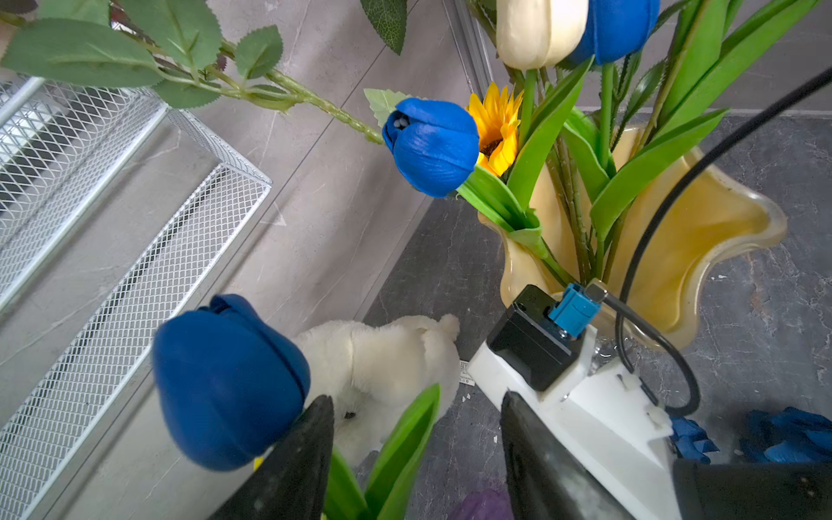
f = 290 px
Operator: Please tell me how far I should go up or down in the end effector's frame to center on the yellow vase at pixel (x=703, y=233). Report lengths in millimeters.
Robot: Move the gripper 24mm up.
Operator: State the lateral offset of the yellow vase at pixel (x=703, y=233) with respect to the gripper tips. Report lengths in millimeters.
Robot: I'd say 154mm to the right.
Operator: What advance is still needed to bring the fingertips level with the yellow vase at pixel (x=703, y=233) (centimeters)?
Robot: 8.0cm.
